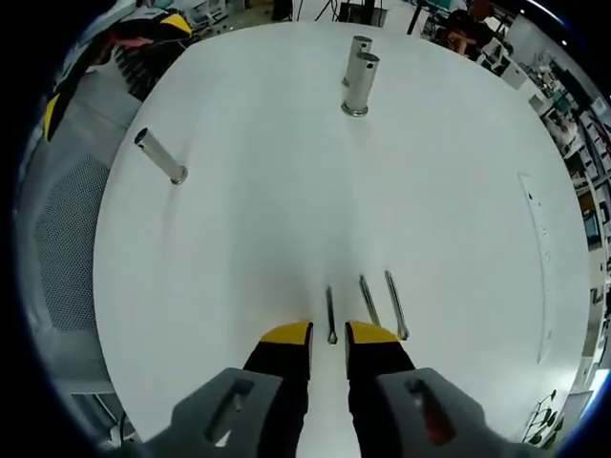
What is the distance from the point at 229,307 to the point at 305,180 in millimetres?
107

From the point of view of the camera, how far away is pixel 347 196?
14.8 centimetres

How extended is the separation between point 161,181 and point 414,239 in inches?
8.99

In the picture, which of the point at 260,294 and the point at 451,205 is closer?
the point at 260,294

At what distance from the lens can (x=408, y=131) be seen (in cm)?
17.1

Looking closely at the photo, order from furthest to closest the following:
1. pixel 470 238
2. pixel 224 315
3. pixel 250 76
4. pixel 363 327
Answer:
pixel 250 76, pixel 470 238, pixel 224 315, pixel 363 327

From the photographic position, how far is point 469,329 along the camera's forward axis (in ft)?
0.41

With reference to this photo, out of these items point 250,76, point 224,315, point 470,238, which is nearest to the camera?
point 224,315

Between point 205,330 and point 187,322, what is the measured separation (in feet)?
0.06

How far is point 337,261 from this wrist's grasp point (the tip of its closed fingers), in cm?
4.5

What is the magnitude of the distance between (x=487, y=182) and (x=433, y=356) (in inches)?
7.45

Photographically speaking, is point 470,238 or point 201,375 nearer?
point 201,375

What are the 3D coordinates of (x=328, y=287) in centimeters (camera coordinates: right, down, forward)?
(0.7, 3.6, 13.0)

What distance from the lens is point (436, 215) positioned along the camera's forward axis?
148 millimetres

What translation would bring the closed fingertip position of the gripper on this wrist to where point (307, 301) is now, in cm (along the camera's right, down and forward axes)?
(-1.1, -1.8, 0.2)

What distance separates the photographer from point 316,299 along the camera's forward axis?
0.419 ft

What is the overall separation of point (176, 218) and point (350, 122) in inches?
6.96

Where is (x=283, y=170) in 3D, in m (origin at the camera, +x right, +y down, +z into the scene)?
(-0.027, -0.049, 0.151)

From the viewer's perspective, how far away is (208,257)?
5.15 inches

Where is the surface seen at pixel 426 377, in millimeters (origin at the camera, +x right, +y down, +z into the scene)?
(38, 50, 50)

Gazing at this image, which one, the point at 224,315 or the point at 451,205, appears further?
the point at 451,205

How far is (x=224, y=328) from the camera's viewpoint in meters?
0.12

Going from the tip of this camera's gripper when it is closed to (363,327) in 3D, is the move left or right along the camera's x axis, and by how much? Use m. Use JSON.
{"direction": "right", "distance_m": 0.020}

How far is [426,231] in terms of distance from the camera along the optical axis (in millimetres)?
144

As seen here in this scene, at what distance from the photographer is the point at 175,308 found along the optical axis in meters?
0.12

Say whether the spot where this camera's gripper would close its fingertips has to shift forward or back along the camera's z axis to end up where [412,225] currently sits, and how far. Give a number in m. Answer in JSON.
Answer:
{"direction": "forward", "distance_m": 0.019}

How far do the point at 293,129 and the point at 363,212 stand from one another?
3.81 inches
